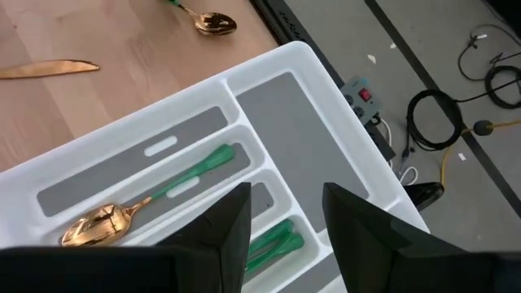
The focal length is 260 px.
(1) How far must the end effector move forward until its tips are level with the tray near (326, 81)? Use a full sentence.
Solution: The axial distance from the jaws to the tray near (326, 81) is 0.253 meters.
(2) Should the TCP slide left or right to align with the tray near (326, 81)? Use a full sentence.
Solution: In this image, the tray near (326, 81) sits on the gripper's right.
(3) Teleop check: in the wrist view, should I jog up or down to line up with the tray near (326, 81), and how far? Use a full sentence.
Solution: According to the wrist camera, the tray near (326, 81) sits relative to the claw's center line at 0.016 meters up.
